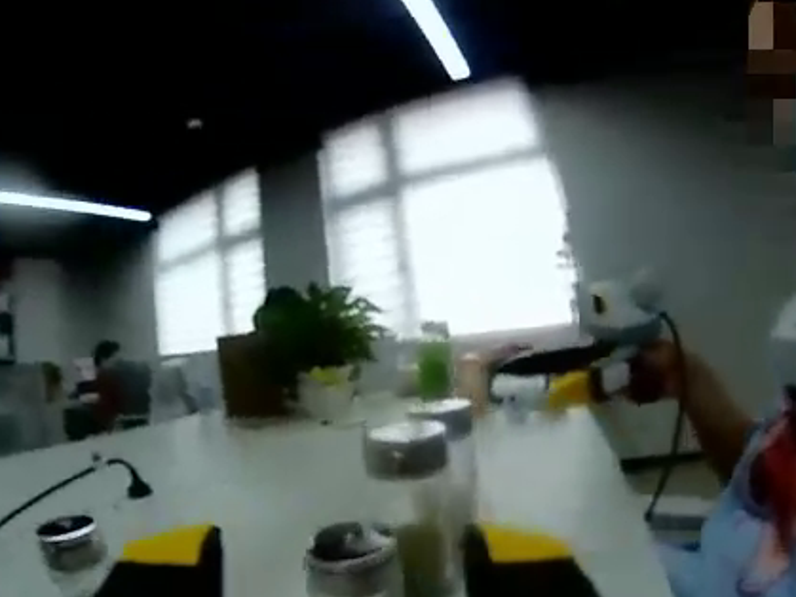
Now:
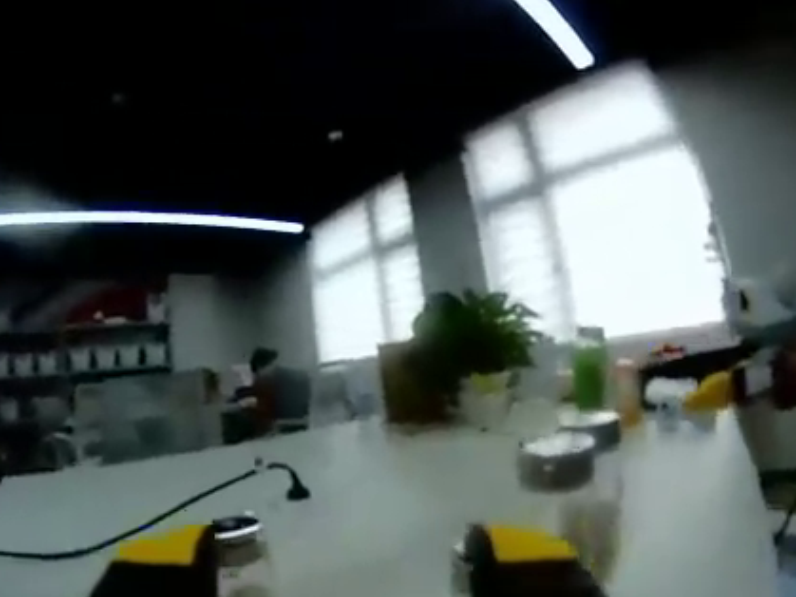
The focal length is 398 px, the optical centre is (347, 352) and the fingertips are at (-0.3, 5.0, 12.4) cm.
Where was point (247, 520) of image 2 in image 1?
[83, 519]
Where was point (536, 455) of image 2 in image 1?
[387, 442]
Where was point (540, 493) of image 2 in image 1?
[391, 481]
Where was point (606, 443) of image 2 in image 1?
[458, 432]
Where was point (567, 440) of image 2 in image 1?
[417, 427]
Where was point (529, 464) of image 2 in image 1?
[376, 453]
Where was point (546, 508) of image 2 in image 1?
[398, 496]
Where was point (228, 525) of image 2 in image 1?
[66, 526]
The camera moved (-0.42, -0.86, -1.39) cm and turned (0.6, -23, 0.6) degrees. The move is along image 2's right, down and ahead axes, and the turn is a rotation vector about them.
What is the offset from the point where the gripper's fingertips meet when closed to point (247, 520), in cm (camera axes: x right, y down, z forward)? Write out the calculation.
Match in image 1: (83, 519)
Lens distortion: too large to triangulate
Estimated depth ~ 25.4 cm
Right of the camera ~ -7.0 cm
Down from the camera ~ 11.7 cm
From the fingertips = (right, down, depth) - fingertips = (-7.0, 11.7, 25.4) - (-0.3, 5.0, 12.4) = (-6.7, 6.7, 13.0) cm
Would the fingertips close on that exact spot? no
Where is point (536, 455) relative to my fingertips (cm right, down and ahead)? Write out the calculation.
Match in image 1: (387, 442)
Lens distortion: too large to triangulate
Estimated depth ~ 22.4 cm
Right of the camera ~ 11.9 cm
Down from the camera ~ 6.5 cm
From the fingertips = (right, down, depth) - fingertips = (11.9, 6.5, 22.4) - (-0.3, 5.0, 12.4) = (12.2, 1.5, 10.0) cm
Would the fingertips close on that exact spot? no
